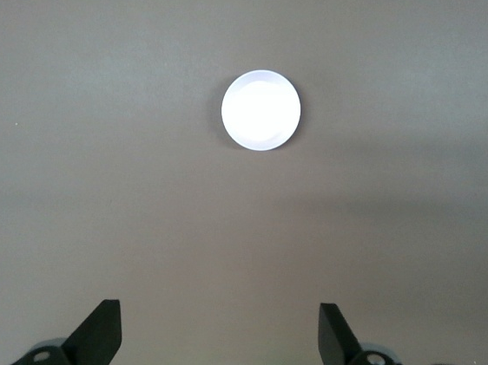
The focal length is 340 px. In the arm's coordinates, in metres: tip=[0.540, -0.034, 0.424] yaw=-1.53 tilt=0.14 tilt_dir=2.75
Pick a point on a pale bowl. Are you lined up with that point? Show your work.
Pale bowl: at (260, 110)
Spot straight below the gripper: (249, 177)
Offset right in the image ≈ 0.021 m
Offset up in the image ≈ 0.113 m
Image right, in the arm's axes = (cos(yaw), sin(yaw)) = (cos(-1.53), sin(-1.53)) = (0.041, -0.999)
Image up, in the arm's axes = (-sin(yaw), cos(yaw)) = (0.999, 0.041)
Move = offset right × image right + offset up × image up = 0.021 × (0.041, -0.999) + 0.113 × (0.999, 0.041) = (0.114, -0.016) m
Target = tip + move = (0.540, -0.034) + (0.114, -0.016) = (0.654, -0.050) m
Length of the move = √(0.114² + (-0.016)²) = 0.115 m
Lined up (within 0.02 m)? 0.115 ≥ 0.02, so no
